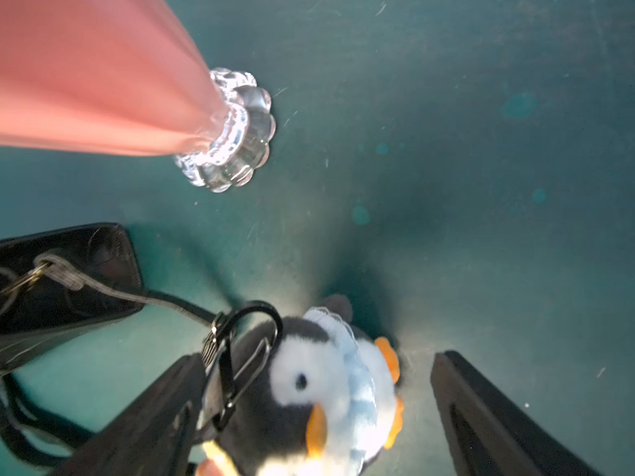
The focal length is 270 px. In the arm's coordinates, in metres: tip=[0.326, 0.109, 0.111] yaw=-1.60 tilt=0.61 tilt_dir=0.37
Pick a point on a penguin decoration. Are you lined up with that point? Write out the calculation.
Penguin decoration: pixel (316, 419)
Where the gripper would land if it went straight down: (342, 345)
Error right in the image ~ -0.007 m
Error up in the image ~ -0.022 m
Image right, in the arm's axes = (cos(yaw), sin(yaw)) = (cos(-1.60), sin(-1.60)) = (-0.029, -1.000)
Image up, in the arm's axes = (-sin(yaw), cos(yaw)) = (1.000, -0.029)
Move = error right * image right + error up * image up = -0.007 * (-0.029, -1.000) + (-0.022) * (1.000, -0.029) = (-0.022, 0.008) m
Goal = tip + move = (0.326, 0.109) + (-0.022, 0.008) = (0.304, 0.117) m
Distance to move = sqrt((-0.022)**2 + 0.008**2) = 0.023 m
Lined up (within 0.02 m)? 0.023 >= 0.02, so no
